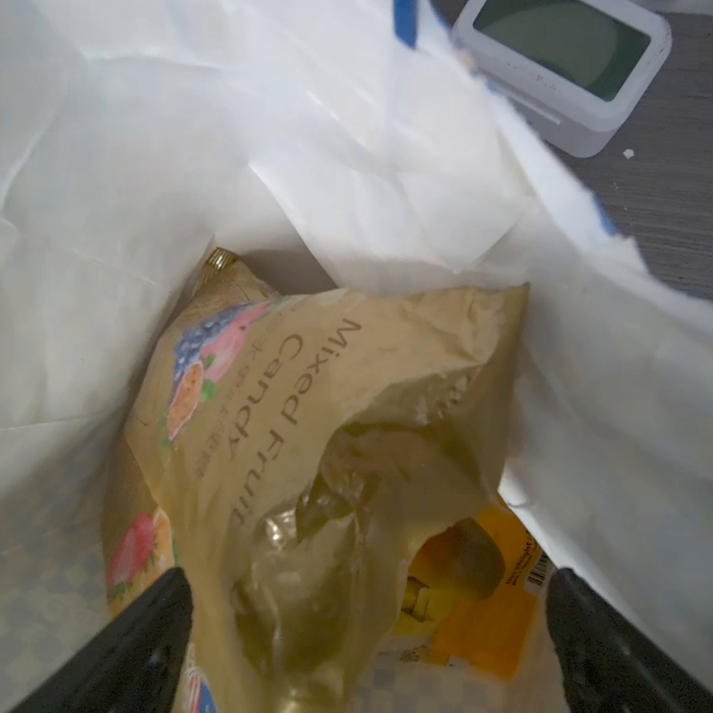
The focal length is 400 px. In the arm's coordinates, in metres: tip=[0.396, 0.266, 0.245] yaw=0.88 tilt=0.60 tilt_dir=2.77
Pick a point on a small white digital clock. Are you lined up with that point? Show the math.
Small white digital clock: pixel (563, 55)
Spot straight below the gripper: (427, 457)
Error right in the picture ≈ 0.102 m
Error up in the picture ≈ 0.262 m
Picture right, in the arm's axes = (cos(yaw), sin(yaw)) = (cos(0.88), sin(0.88)) = (0.637, 0.771)
Picture up, in the arm's axes = (-sin(yaw), cos(yaw)) = (-0.771, 0.637)
Move = error right × picture right + error up × picture up = 0.102 × (0.637, 0.771) + 0.262 × (-0.771, 0.637) = (-0.137, 0.246) m
Target = tip + move = (0.396, 0.266) + (-0.137, 0.246) = (0.259, 0.512) m
Length of the move = √((-0.137)² + 0.246²) = 0.282 m
Lined up (within 0.02 m)? 0.282 ≥ 0.02, so no
